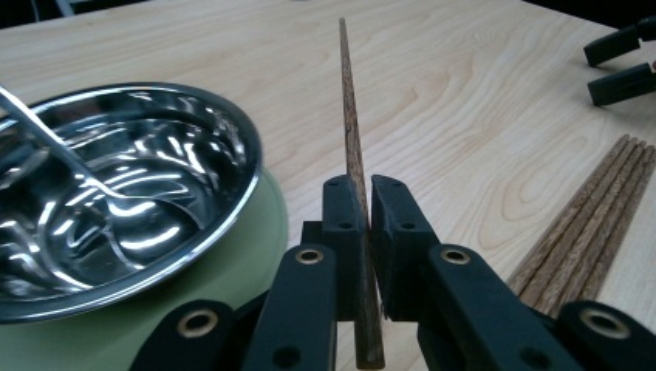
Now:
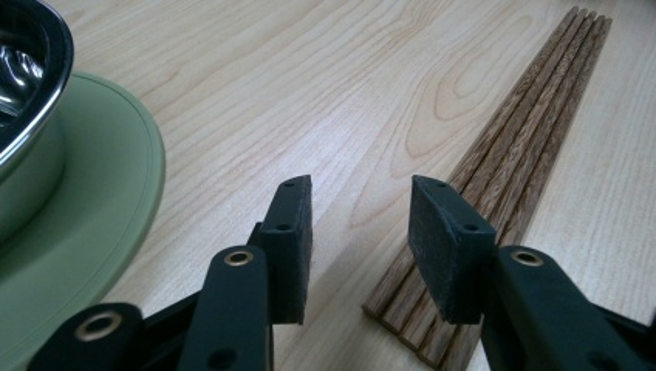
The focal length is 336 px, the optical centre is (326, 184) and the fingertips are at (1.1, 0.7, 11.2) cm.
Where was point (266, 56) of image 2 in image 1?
[365, 147]
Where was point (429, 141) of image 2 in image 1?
[497, 237]
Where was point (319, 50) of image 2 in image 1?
[407, 147]
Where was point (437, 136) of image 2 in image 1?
[504, 234]
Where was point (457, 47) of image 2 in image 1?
[521, 157]
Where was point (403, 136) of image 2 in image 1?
[475, 230]
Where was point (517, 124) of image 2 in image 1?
[574, 233]
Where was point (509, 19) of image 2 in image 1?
[567, 138]
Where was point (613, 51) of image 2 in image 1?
out of view
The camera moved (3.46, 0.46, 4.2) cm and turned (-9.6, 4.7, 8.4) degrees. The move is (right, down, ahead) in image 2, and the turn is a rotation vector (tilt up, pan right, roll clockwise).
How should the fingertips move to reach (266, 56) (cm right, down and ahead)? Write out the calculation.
Match in image 1: (365, 147)
Lens distortion: small
Corrected for the turn = (365, 147) rotated by (9.6, -4.7, -8.4) degrees = (328, 85)
Shift in x = 328 - 266 = 62 px
Pixels from centre = 328 - 326 = 2 px
Depth = (focal length · move right - pixels from centre · move ahead) / shift = (336 · 3.46 - 2 · 4.2) / 62 = (1162.56 - 8.4) / 62 = 1154.16 / 62 = 18.6 cm
Right of the camera = (x - centre x) · depth / focal length = (266 - 326) · 18.6 / 336 = -3.3 cm
Down from the camera = (y - centre y) · depth / focal length = (56 - 184) · 18.6 / 336 = -7.1 cm
Offset = (right, down, depth) - fingertips = (-3.3, -7.1, 18.6) - (1.1, 0.7, 11.2) = (-4.4, -7.8, 7.4) cm
Is that point where the fingertips would close? no
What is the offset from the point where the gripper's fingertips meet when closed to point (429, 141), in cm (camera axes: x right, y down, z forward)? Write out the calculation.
Match in image 1: (497, 237)
Lens distortion: small
Corrected for the turn = (497, 237) rotated by (9.6, -4.7, -8.4) degrees = (464, 157)
Shift in x = 464 - 429 = 35 px
Pixels from centre = 464 - 326 = 138 px
Depth = (focal length · move right - pixels from centre · move ahead) / shift = (336 · 3.46 - 138 · 4.2) / 35 = (1162.56 - 579.6) / 35 = 582.96 / 35 = 16.7 cm
Right of the camera = (x - centre x) · depth / focal length = (429 - 326) · 16.7 / 336 = 5.1 cm
Down from the camera = (y - centre y) · depth / focal length = (141 - 184) · 16.7 / 336 = -2.1 cm
Offset = (right, down, depth) - fingertips = (5.1, -2.1, 16.7) - (1.1, 0.7, 11.2) = (4.0, -2.8, 5.5) cm
Is that point where the fingertips would close? no
